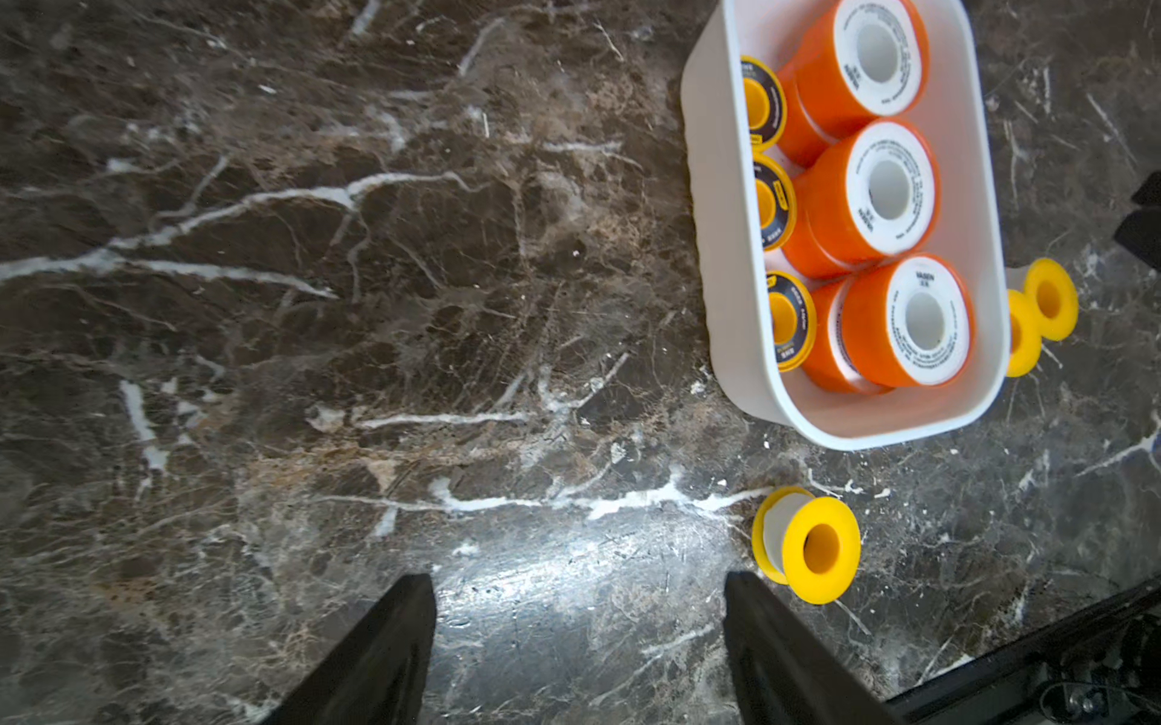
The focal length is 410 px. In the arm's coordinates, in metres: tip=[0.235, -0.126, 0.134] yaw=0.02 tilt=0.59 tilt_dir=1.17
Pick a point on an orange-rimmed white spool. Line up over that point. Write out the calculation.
Orange-rimmed white spool: at (909, 323)
Going straight down, the gripper lands at: (513, 479)
Offset right in the picture ≈ 0.229 m
Offset up in the picture ≈ 0.080 m
Picture right, in the arm's axes = (cos(yaw), sin(yaw)) = (cos(0.02), sin(0.02)) = (1.000, 0.020)
Picture up, in the arm's axes = (-sin(yaw), cos(yaw)) = (-0.020, 1.000)
Move = offset right × picture right + offset up × picture up = 0.229 × (1.000, 0.020) + 0.080 × (-0.020, 1.000) = (0.227, 0.085) m
Goal = tip + move = (0.235, -0.126) + (0.227, 0.085) = (0.462, -0.041) m
Length of the move = √(0.227² + 0.085²) = 0.242 m
Lined up to begin with (within 0.02 m)? 0.242 ≥ 0.02, so no
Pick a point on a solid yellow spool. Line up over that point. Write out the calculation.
Solid yellow spool: at (1022, 310)
Going straight down, the gripper lands at: (513, 479)
Offset right in the picture ≈ 0.356 m
Offset up in the picture ≈ 0.096 m
Picture right, in the arm's axes = (cos(yaw), sin(yaw)) = (cos(0.02), sin(0.02)) = (1.000, 0.020)
Picture up, in the arm's axes = (-sin(yaw), cos(yaw)) = (-0.020, 1.000)
Move = offset right × picture right + offset up × picture up = 0.356 × (1.000, 0.020) + 0.096 × (-0.020, 1.000) = (0.354, 0.103) m
Goal = tip + move = (0.235, -0.126) + (0.354, 0.103) = (0.589, -0.023) m
Length of the move = √(0.354² + 0.103²) = 0.369 m
Lined up to begin with (within 0.02 m)? 0.369 ≥ 0.02, so no
